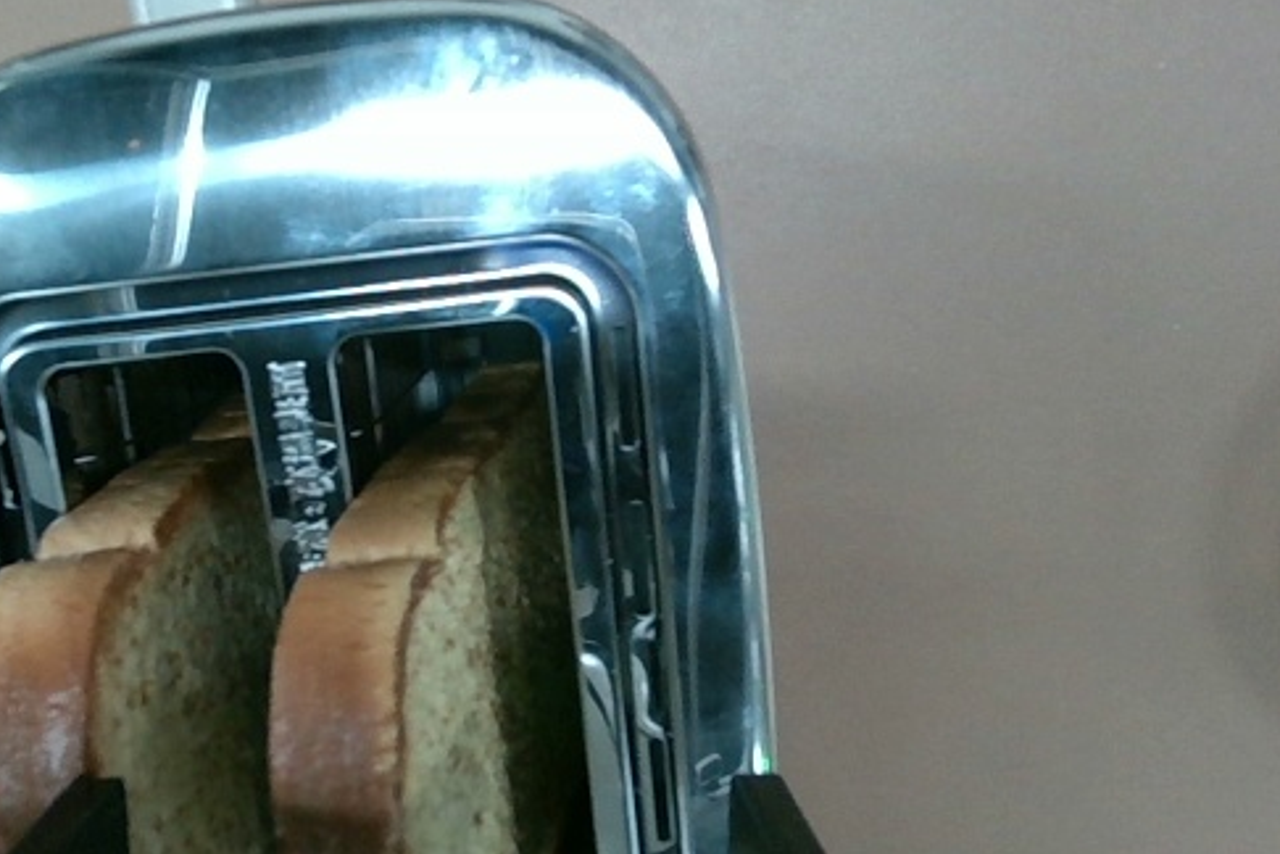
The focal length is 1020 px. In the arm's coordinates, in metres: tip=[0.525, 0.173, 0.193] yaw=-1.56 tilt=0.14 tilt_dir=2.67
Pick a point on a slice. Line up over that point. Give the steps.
Slice: at (425, 705)
Going straight down, the gripper lands at: (431, 793)
Error right in the image ≈ 0.001 m
Error up in the image ≈ 0.021 m
Image right, in the arm's axes = (cos(yaw), sin(yaw)) = (cos(-1.56), sin(-1.56)) = (0.011, -1.000)
Image up, in the arm's axes = (-sin(yaw), cos(yaw)) = (1.000, 0.011)
Move = error right · image right + error up · image up = 0.001 · (0.011, -1.000) + 0.021 · (1.000, 0.011) = (0.021, -0.001) m
New position = tip + move = (0.525, 0.173) + (0.021, -0.001) = (0.546, 0.172) m
Distance to move = √(0.021² + (-0.001)²) = 0.021 m
Lined up before the move (within 0.02 m)? 0.021 ≥ 0.02, so no
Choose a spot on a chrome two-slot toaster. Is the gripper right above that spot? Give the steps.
Chrome two-slot toaster: at (309, 212)
Going straight down, the gripper lands at: (431, 793)
Error right in the image ≈ -0.020 m
Error up in the image ≈ 0.092 m
Image right, in the arm's axes = (cos(yaw), sin(yaw)) = (cos(-1.56), sin(-1.56)) = (0.011, -1.000)
Image up, in the arm's axes = (-sin(yaw), cos(yaw)) = (1.000, 0.011)
Move = error right · image right + error up · image up = -0.020 · (0.011, -1.000) + 0.092 · (1.000, 0.011) = (0.092, 0.021) m
New position = tip + move = (0.525, 0.173) + (0.092, 0.021) = (0.617, 0.194) m
Distance to move = √(0.092² + 0.021²) = 0.094 m
Lined up (within 0.02 m)? 0.094 ≥ 0.02, so no
